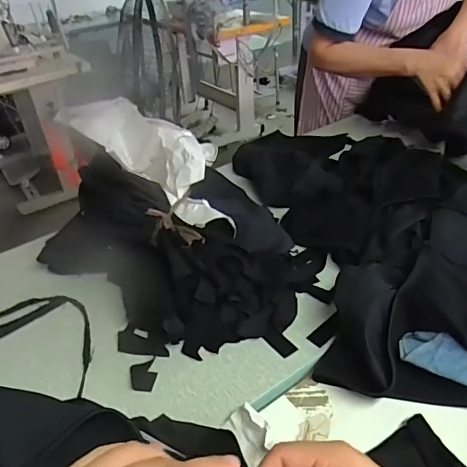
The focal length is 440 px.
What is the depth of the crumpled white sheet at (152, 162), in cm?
74.7
